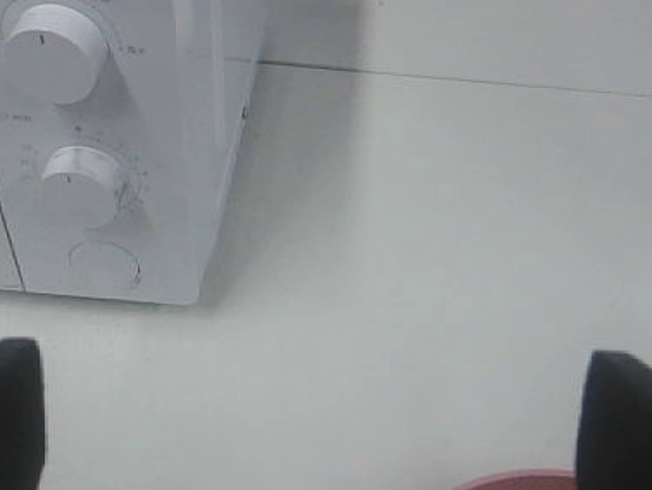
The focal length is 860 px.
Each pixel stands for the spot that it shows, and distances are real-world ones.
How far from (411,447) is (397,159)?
208mm

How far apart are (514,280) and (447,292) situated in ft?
0.14

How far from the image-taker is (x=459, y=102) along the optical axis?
0.61 metres

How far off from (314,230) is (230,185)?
64mm

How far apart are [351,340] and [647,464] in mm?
362

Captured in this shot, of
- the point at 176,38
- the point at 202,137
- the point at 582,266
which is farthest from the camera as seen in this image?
the point at 582,266

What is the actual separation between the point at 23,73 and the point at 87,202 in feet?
0.23

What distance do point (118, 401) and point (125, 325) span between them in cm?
4.7

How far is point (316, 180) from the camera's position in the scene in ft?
1.79

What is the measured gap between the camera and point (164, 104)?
0.36 meters

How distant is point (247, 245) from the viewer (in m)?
0.51

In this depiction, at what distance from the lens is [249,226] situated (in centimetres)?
51.7

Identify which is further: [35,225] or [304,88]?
[304,88]

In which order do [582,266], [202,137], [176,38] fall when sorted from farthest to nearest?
1. [582,266]
2. [202,137]
3. [176,38]

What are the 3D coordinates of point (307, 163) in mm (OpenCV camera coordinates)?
(-12, -53, 557)

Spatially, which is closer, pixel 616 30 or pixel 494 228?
pixel 494 228

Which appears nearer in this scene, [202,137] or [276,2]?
[202,137]

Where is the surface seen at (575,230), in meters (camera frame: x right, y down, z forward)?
(0.152, -0.009, 0.529)

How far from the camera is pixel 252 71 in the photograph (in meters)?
0.58

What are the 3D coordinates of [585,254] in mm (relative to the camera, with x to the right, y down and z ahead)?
(154, 5, 516)

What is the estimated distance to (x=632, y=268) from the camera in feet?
1.68

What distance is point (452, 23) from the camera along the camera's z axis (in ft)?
2.21

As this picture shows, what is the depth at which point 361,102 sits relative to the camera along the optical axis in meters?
0.60
